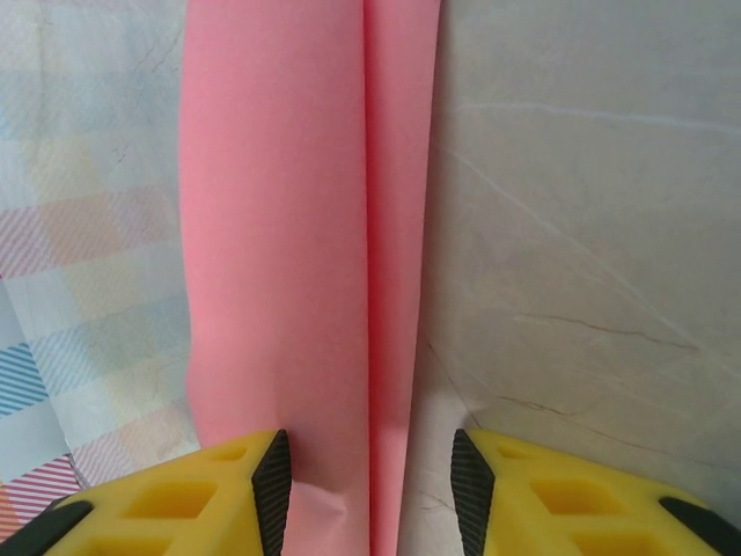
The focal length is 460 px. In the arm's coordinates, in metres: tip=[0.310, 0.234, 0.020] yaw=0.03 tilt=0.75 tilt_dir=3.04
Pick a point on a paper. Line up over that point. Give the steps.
Paper: at (278, 233)
Spot straight below the gripper: (389, 437)
Gap right in the image ~ -0.020 m
Gap up in the image ~ 0.044 m
Image right, in the arm's axes = (cos(yaw), sin(yaw)) = (cos(0.03), sin(0.03)) = (1.000, 0.030)
Image up, in the arm's axes = (-sin(yaw), cos(yaw)) = (-0.030, 1.000)
Move = gap right * image right + gap up * image up = -0.020 * (1.000, 0.030) + 0.044 * (-0.030, 1.000) = (-0.021, 0.043) m
New position = tip + move = (0.310, 0.234) + (-0.021, 0.043) = (0.289, 0.277) m
Length of the move = sqrt((-0.021)**2 + 0.043**2) = 0.048 m
Lined up already (within 0.02 m)? 0.048 >= 0.02, so no
